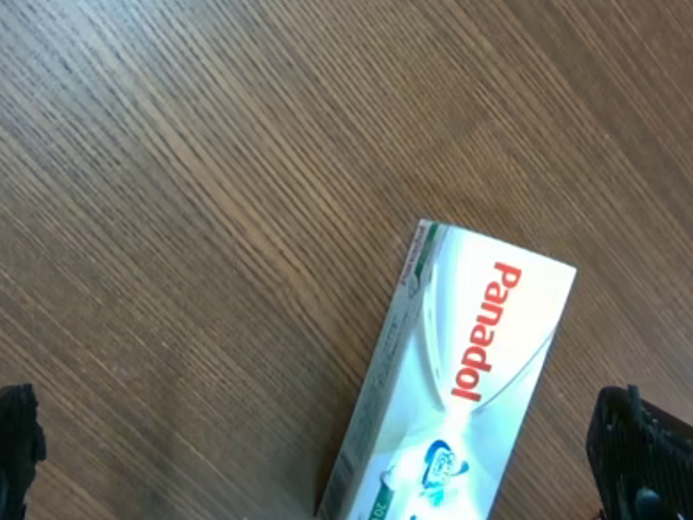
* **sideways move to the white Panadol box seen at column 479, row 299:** right: 2.1 in
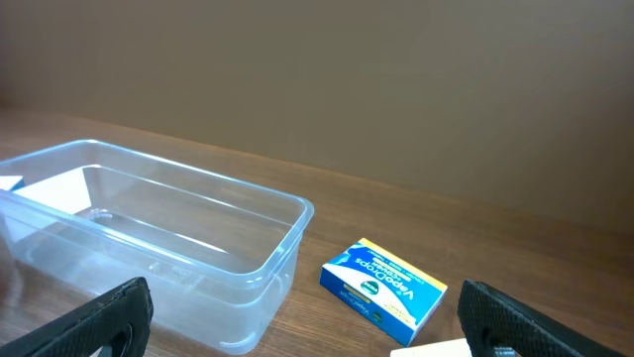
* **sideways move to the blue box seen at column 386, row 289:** right: 2.9 in
